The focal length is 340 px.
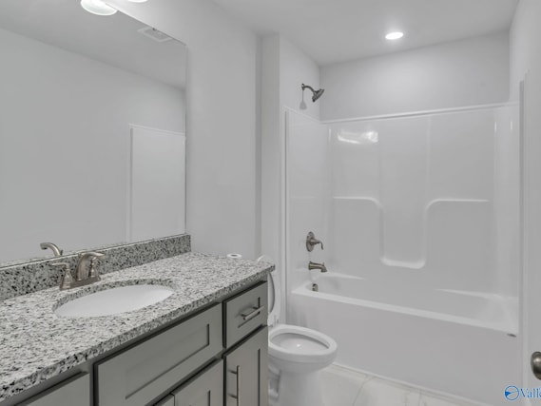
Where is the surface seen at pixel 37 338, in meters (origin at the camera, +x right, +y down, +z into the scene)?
(-0.56, 0.33, 0.79)

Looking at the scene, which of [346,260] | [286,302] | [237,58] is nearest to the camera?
[237,58]

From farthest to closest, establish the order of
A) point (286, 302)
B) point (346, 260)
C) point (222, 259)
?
point (346, 260) → point (286, 302) → point (222, 259)

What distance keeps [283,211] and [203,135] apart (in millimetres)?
915

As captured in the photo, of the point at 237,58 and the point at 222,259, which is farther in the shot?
the point at 237,58

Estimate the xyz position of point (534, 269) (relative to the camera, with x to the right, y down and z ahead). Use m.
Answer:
(1.24, 0.31, 1.65)

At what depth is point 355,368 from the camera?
2483 millimetres

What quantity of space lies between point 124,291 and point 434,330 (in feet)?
6.35

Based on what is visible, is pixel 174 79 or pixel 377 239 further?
pixel 377 239

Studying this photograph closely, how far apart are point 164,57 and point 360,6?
1.33 meters

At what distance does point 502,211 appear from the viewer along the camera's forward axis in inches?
108

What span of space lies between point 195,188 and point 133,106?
1.87ft

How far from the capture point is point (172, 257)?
174 cm

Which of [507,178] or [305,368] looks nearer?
[305,368]

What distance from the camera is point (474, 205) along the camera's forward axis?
9.29ft

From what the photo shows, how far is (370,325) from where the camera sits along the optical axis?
2414mm

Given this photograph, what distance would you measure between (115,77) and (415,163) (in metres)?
2.52

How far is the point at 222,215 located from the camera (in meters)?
2.16

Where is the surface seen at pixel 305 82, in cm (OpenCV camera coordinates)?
(31, -108, 303)

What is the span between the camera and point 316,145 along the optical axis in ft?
10.3

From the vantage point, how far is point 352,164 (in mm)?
3304

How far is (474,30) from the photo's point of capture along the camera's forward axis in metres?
2.65

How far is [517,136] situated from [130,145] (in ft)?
8.15
